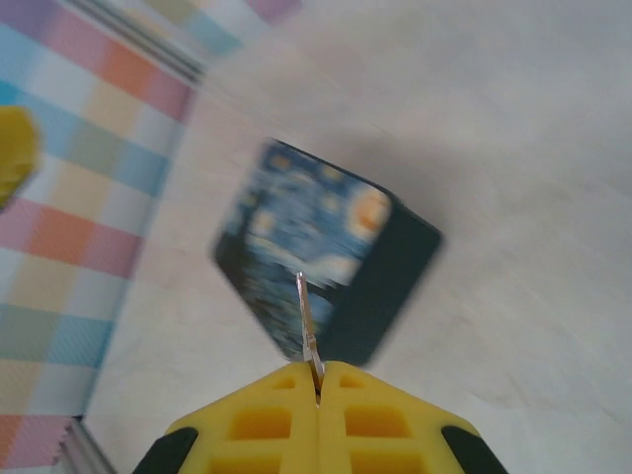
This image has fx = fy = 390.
Question: I want to know how far point [595, 64] is from point [306, 49]. In cm, please.
Answer: 36.1 cm

Question: How do point [576, 137] and point [323, 397] compare, which is closer to the camera?
Answer: point [323, 397]

Question: How much distance separates the camera from point [47, 259], in cm?
Answer: 67.6 cm

Question: What depth does the camera see point [595, 64] at, in cm?
Answer: 24.9 cm

Question: What's nearer the camera in this picture, point [306, 49] or point [530, 294]?
Answer: point [530, 294]

Question: the depth at point [200, 297], in cm?
Answer: 50.8 cm

